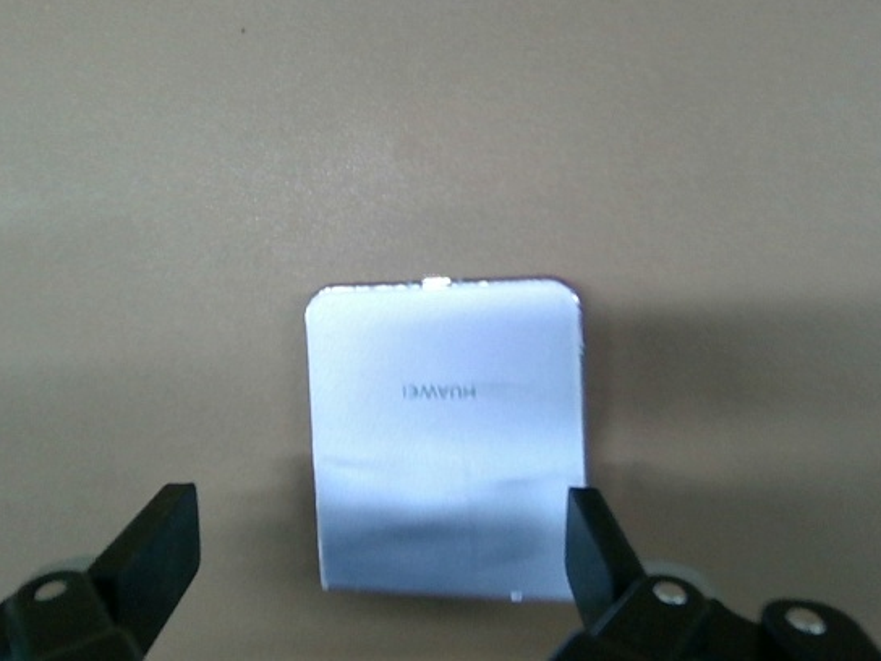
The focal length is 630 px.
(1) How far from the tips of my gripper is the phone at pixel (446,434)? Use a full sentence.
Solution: The phone at pixel (446,434) sits 0.023 metres from the gripper's fingertips.
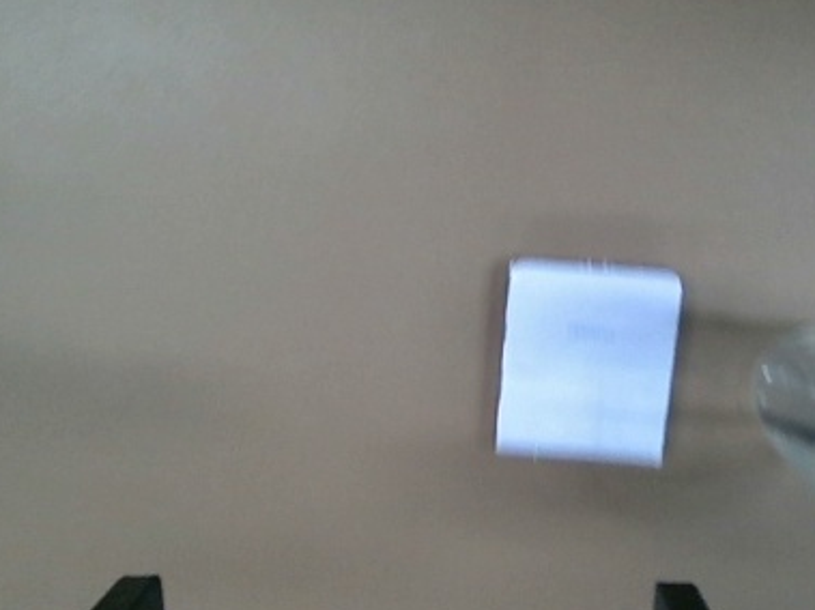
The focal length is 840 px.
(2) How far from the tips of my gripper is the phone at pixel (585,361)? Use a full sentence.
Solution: The phone at pixel (585,361) sits 0.214 metres from the gripper's fingertips.
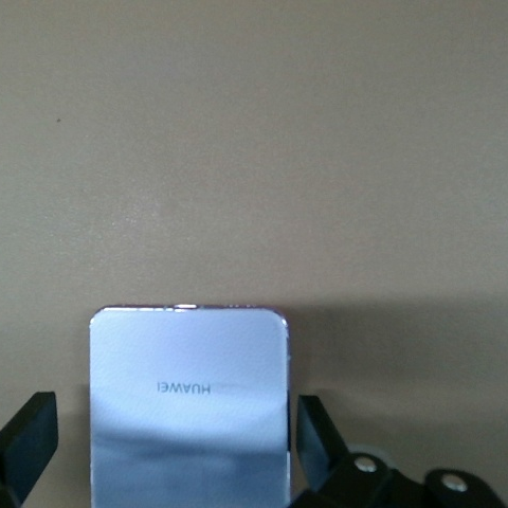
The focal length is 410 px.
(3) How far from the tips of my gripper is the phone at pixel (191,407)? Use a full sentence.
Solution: The phone at pixel (191,407) sits 0.019 metres from the gripper's fingertips.
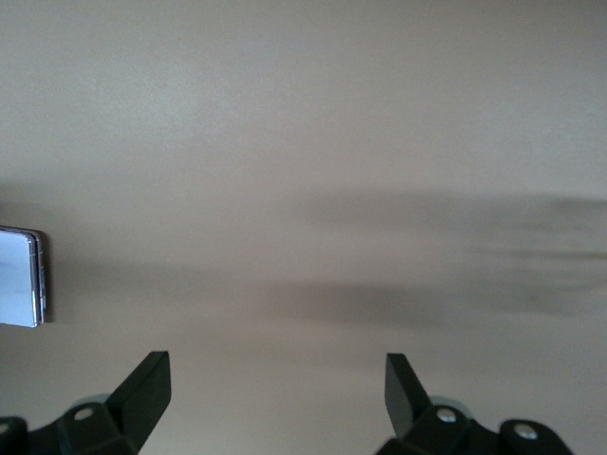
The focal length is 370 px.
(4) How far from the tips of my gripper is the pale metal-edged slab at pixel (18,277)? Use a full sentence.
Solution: The pale metal-edged slab at pixel (18,277) sits 0.275 metres from the gripper's fingertips.
